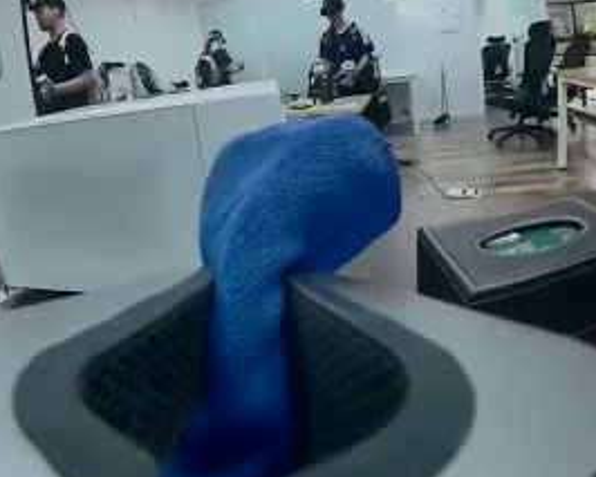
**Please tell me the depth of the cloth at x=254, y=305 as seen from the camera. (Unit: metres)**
Somewhere near 0.108 metres.

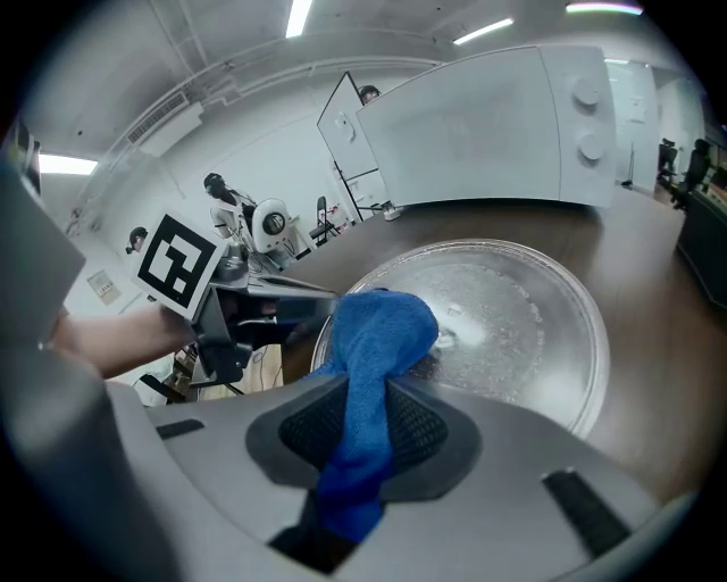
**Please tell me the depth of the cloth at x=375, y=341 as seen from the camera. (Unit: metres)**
Somewhere near 0.101 metres.

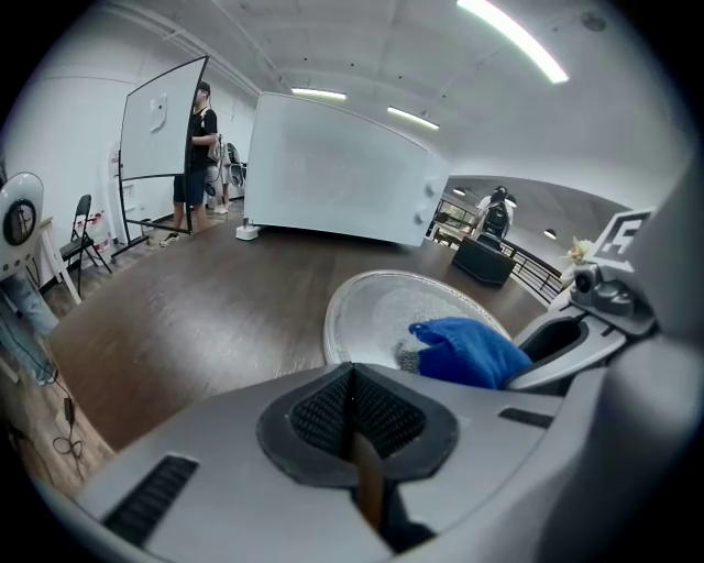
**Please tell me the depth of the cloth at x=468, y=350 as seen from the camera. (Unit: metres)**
Somewhere near 0.095 metres.

